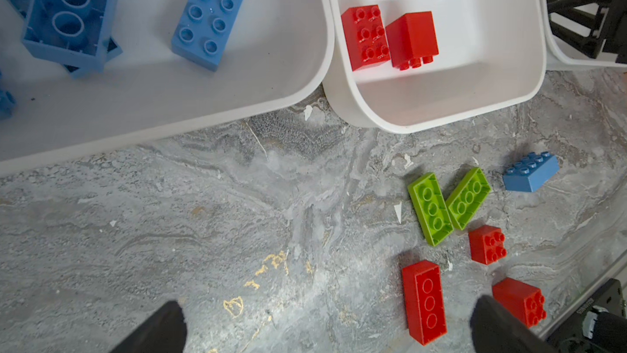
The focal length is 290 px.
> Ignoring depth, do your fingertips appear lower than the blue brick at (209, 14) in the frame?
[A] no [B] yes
B
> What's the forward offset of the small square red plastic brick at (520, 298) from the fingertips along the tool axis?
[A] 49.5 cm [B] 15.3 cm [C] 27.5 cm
B
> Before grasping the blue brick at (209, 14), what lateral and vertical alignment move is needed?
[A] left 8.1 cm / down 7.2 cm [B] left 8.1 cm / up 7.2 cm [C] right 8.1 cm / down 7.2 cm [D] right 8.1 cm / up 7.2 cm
B
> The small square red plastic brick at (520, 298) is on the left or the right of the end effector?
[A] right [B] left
A
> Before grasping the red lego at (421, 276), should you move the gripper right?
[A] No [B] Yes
B
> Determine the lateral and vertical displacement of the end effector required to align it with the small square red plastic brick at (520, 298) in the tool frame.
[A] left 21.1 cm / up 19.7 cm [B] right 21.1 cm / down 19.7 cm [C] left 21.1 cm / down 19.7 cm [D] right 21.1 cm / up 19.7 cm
B
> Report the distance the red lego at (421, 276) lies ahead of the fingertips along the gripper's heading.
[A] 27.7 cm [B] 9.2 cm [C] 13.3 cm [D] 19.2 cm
C
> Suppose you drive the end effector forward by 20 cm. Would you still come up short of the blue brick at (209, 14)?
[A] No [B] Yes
A
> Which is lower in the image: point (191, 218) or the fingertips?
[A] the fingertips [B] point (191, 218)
A
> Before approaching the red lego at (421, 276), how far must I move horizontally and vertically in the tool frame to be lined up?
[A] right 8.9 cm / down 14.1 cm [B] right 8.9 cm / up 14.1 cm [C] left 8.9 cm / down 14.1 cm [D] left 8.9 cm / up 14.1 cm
A
